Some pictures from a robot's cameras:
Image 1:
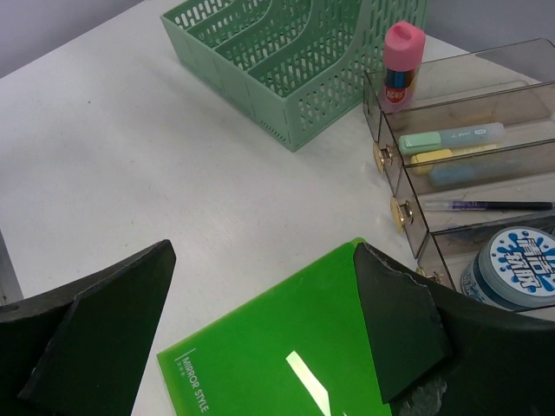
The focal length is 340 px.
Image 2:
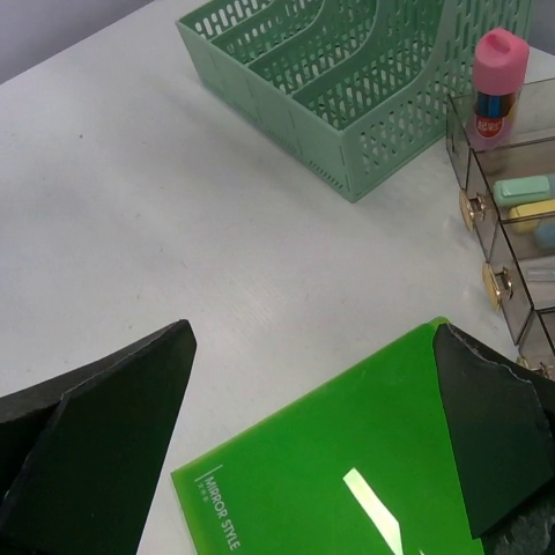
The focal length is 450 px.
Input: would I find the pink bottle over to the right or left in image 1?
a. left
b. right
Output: b. right
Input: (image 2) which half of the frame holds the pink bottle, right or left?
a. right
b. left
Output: a. right
